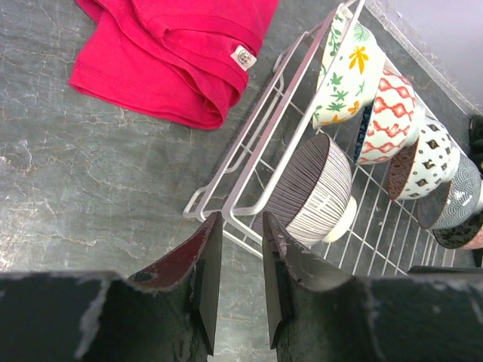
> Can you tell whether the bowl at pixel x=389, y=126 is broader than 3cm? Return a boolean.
True
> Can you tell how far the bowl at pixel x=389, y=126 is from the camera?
29.7cm
